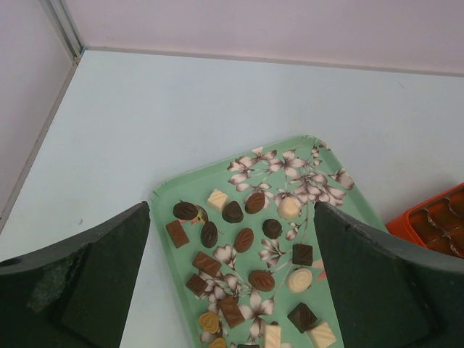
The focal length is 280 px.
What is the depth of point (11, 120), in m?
0.456
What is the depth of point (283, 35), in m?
0.580
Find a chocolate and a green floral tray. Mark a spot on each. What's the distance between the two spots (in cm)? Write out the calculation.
Chocolate: at (175, 228), depth ≈ 39.4 cm
Green floral tray: at (299, 168), depth ≈ 46.9 cm
Difference across the image ≈ 20.8 cm
Depth difference = 46.9 - 39.4 = 7.5 cm
Straight-line distance = √(difference across the image² + depth difference²) = √(20.8² + 7.5²) = 22.1 cm
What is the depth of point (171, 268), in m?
0.372
